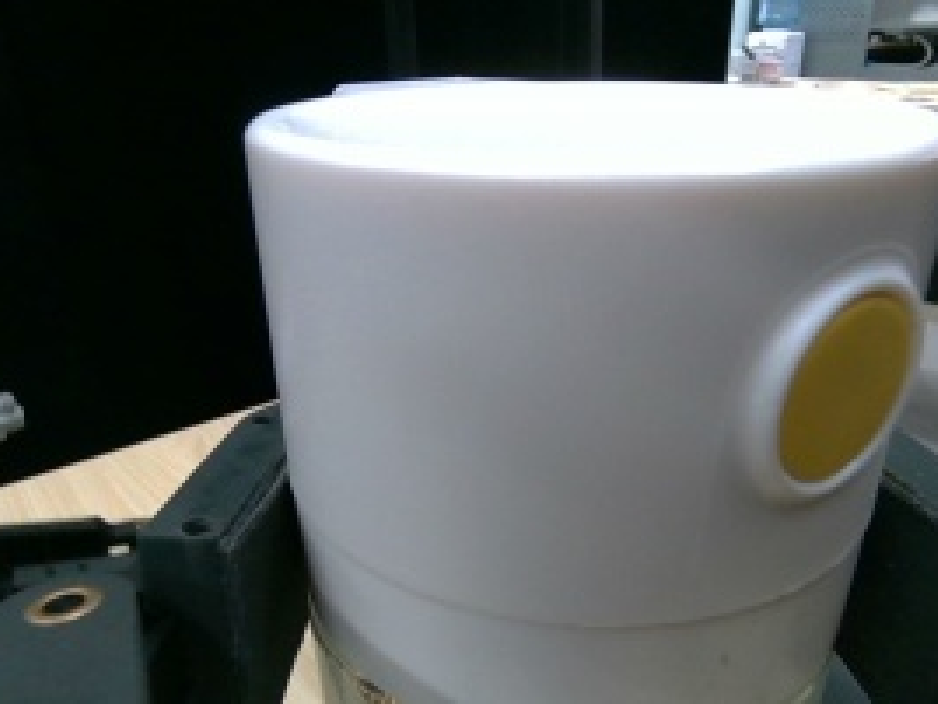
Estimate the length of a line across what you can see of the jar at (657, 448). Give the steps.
Physical size: about 5.0 cm
Opposite edges: (288, 448), (887, 448)
Size in pixels = 887 - 288 = 599 px
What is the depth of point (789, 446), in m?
0.06
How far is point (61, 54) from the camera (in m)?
1.14
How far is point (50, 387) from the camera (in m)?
1.31
